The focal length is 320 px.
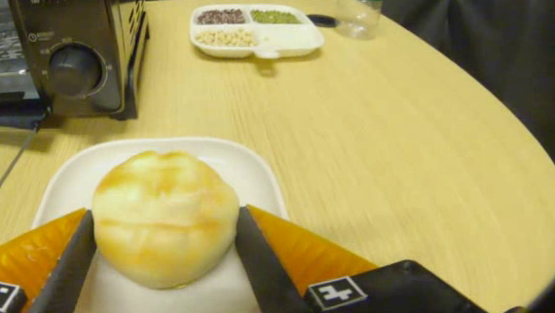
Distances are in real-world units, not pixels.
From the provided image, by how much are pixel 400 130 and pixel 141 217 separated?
0.747ft

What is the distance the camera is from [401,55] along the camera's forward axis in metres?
0.38

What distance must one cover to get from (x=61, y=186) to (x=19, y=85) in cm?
11.4

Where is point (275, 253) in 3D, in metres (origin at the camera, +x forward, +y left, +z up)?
(0.116, -0.002, -0.042)

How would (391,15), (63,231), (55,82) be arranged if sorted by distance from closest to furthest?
1. (63,231)
2. (55,82)
3. (391,15)

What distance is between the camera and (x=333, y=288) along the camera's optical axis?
0.286ft

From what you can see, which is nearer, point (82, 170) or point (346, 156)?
point (82, 170)

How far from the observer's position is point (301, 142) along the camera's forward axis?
0.797 ft

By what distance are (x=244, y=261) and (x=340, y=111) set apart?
0.18 meters

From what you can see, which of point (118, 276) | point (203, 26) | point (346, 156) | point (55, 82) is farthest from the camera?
point (203, 26)

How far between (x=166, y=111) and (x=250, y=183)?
11.6 centimetres

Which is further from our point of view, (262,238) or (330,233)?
(330,233)

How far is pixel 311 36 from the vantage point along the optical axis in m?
0.36

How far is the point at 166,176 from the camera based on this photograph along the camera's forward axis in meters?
0.13

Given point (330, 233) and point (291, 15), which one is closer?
point (330, 233)

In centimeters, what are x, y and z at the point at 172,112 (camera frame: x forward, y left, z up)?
(25.4, 8.9, 4.2)

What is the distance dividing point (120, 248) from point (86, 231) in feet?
0.06

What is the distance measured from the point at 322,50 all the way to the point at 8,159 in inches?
14.17

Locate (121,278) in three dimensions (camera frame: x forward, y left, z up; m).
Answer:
(0.129, 0.067, -0.071)

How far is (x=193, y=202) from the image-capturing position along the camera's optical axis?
0.13m

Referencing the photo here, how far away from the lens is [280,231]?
133mm

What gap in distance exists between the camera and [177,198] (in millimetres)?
126

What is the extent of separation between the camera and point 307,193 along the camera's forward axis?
208mm
